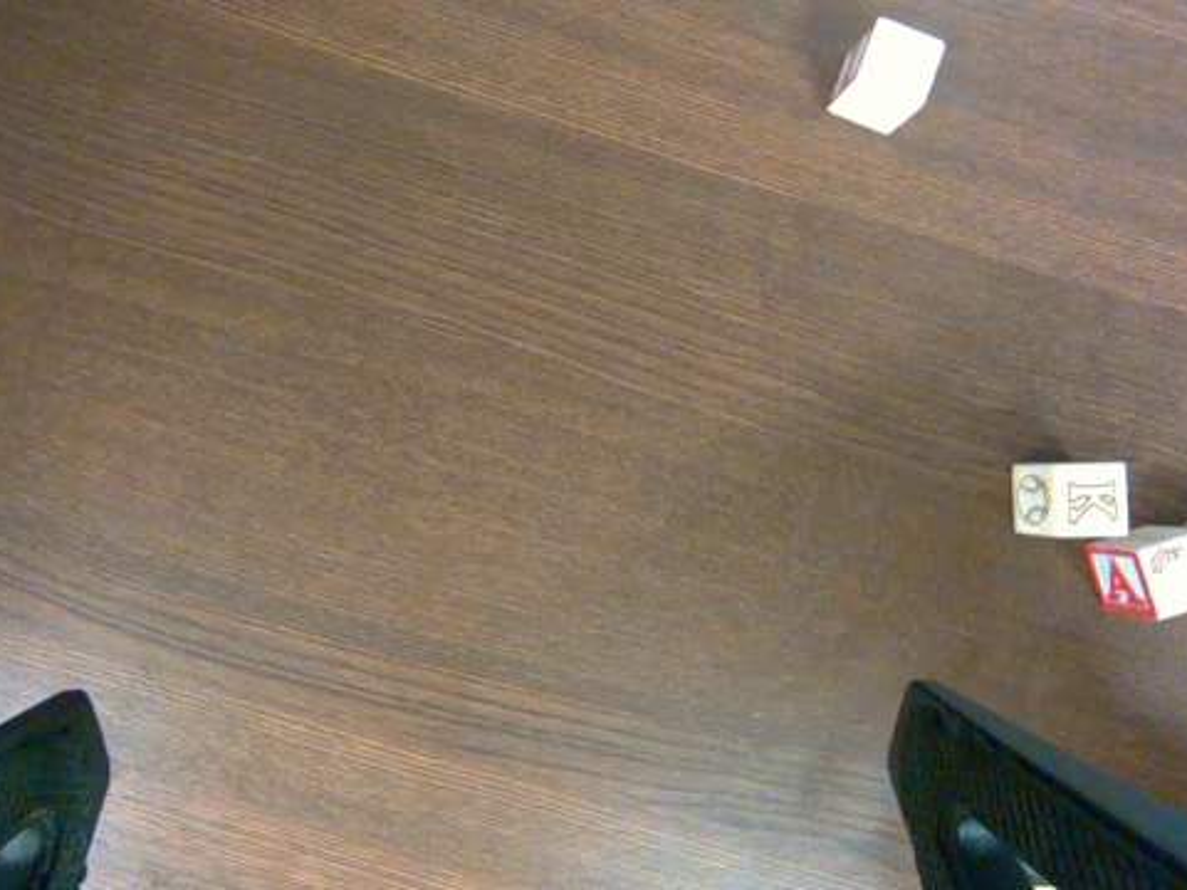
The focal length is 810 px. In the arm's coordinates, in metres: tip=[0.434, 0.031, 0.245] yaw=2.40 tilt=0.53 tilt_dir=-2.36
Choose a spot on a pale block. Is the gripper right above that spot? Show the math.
Pale block: at (1153, 567)
Where the gripper would land: (485, 566)
Error right in the image ≈ 0.272 m
Error up in the image ≈ 0.002 m
Image right, in the arm's axes = (cos(yaw), sin(yaw)) = (cos(2.40), sin(2.40)) = (-0.737, 0.675)
Image up, in the arm's axes = (-sin(yaw), cos(yaw)) = (-0.675, -0.737)
Move = error right × image right + error up × image up = 0.272 × (-0.737, 0.675) + 0.002 × (-0.675, -0.737) = (-0.202, 0.182) m
Target = tip + move = (0.434, 0.031) + (-0.202, 0.182) = (0.232, 0.213) m
Length of the move = √((-0.202)² + 0.182²) = 0.272 m
Lined up (within 0.02 m)? 0.272 ≥ 0.02, so no
